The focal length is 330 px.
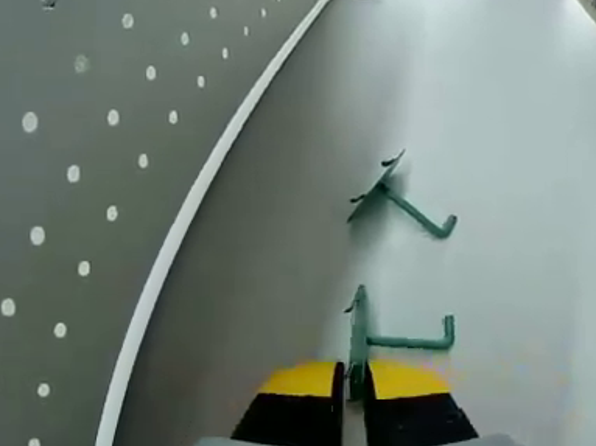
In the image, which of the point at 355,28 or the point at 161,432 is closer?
the point at 161,432

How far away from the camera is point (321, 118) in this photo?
0.19 m

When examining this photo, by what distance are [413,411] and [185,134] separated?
5.76 inches

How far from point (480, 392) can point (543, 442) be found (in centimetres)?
4.4

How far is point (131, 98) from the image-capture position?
110 millimetres

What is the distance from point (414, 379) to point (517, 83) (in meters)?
0.23

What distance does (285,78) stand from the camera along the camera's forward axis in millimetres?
218

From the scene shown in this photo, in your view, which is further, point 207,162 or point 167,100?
point 207,162

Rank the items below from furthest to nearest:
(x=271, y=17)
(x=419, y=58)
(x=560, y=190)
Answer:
(x=419, y=58), (x=271, y=17), (x=560, y=190)

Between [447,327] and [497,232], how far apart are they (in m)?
0.06

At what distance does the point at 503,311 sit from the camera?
121 millimetres

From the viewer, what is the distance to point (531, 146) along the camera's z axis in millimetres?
161

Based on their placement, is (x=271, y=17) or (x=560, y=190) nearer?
(x=560, y=190)

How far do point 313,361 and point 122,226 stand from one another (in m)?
0.10

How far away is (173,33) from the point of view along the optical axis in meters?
0.12

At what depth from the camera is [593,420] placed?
84mm

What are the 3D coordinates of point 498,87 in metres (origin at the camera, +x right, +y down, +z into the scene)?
(0.141, -0.098, 0.190)

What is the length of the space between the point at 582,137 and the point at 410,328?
0.18 meters

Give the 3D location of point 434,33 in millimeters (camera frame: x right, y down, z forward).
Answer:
(113, -164, 232)

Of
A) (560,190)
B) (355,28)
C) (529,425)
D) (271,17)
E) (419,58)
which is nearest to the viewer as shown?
(529,425)

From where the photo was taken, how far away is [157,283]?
0.492ft

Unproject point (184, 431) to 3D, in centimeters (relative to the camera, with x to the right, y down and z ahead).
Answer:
(-5.3, 9.0, 11.7)

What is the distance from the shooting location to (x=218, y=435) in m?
0.12
